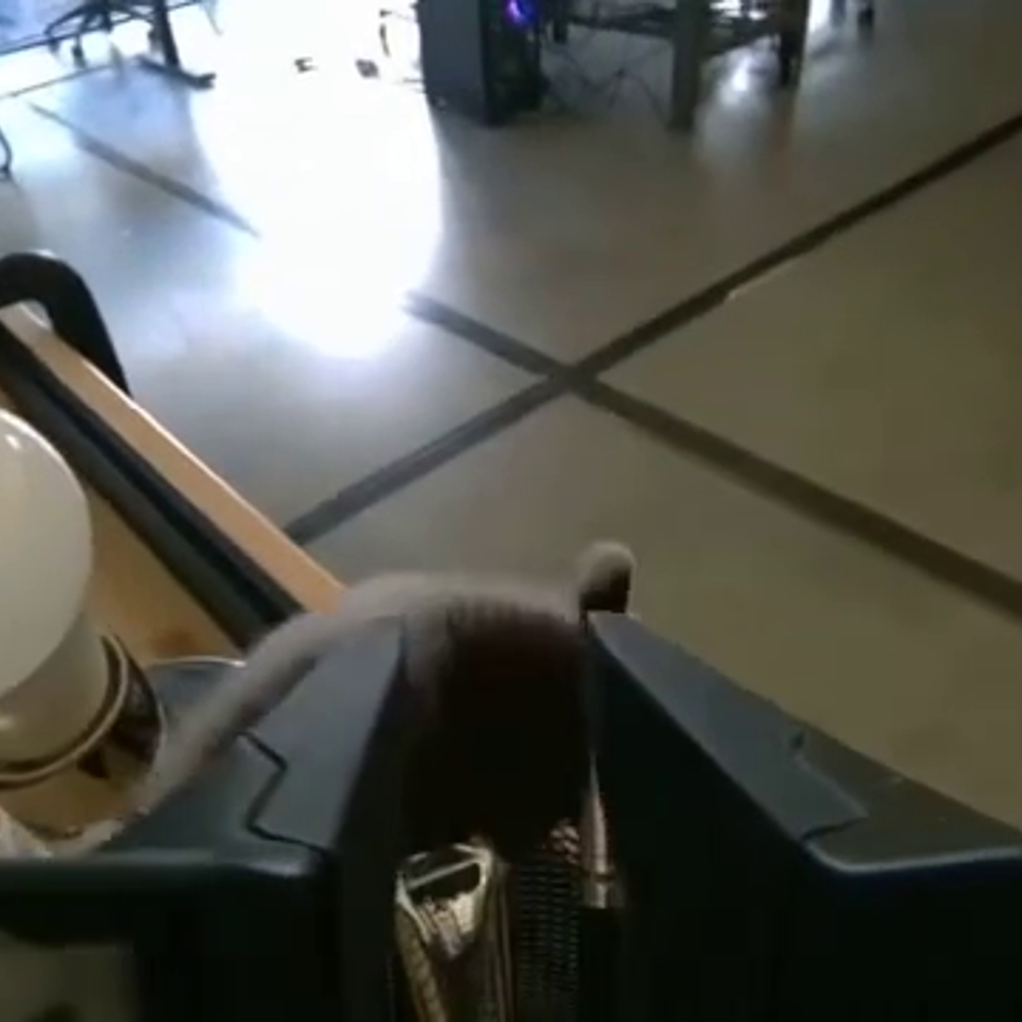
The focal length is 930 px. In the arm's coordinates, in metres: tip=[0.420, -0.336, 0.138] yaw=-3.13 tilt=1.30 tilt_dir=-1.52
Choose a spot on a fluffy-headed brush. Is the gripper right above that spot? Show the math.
Fluffy-headed brush: pixel (472, 668)
Spot straight below the gripper: (522, 752)
Gap right in the image ≈ -0.006 m
Gap up in the image ≈ 0.007 m
Image right, in the arm's axes = (cos(yaw), sin(yaw)) = (cos(-3.13), sin(-3.13)) = (-1.000, -0.012)
Image up, in the arm's axes = (-sin(yaw), cos(yaw)) = (0.012, -1.000)
Move = gap right × image right + gap up × image up = -0.006 × (-1.000, -0.012) + 0.007 × (0.012, -1.000) = (0.006, -0.007) m
New position = tip + move = (0.420, -0.336) + (0.006, -0.007) = (0.426, -0.343) m
Distance to move = √(0.006² + (-0.007)²) = 0.009 m
Lined up (within 0.02 m)? 0.009 < 0.02, so yes
